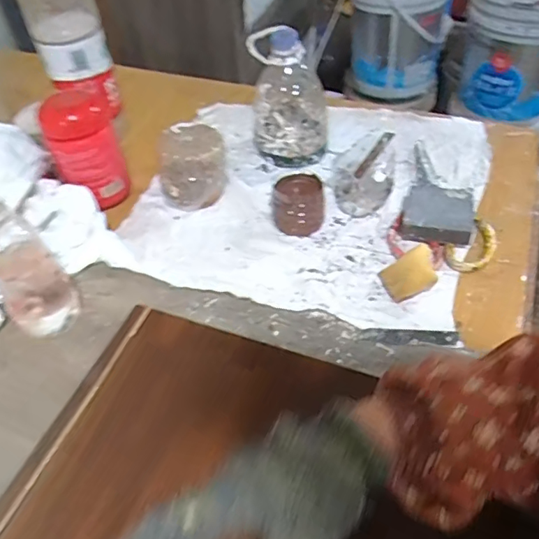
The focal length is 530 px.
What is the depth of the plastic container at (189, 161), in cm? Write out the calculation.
Edges: (191, 122), (191, 210)
Real size ≈ 11.6 cm
Size in pixels = 210 − 122 = 88 px
Distance from the camera = focal length × real size ÷ size in pixels = 530 × 11.6 ÷ 88 = 69.9 cm
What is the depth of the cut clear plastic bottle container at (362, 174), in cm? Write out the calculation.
Edges: (366, 135), (365, 216)
Real size ≈ 10.3 cm
Size in pixels = √((366 − 365)² + (216 − 135)²) = 81 px
Distance from the camera = focal length × real size ÷ size in pixels = 530 × 10.3 ÷ 81 = 67.4 cm
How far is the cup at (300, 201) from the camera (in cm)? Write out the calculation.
Edges: (299, 173), (299, 237)
Real size ≈ 7.9 cm
Size in pixels = 237 − 173 = 64 px
Distance from the camera = focal length × real size ÷ size in pixels = 530 × 7.9 ÷ 64 = 65.4 cm
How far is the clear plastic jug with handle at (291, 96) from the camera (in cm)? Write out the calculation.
Edges: (281, 25), (293, 166)
Real size ≈ 19.7 cm
Size in pixels = √((293 − 281)² + (166 − 25)²) = 142 px
Distance from the camera = focal length × real size ÷ size in pixels = 530 × 19.7 ÷ 142 = 73.5 cm
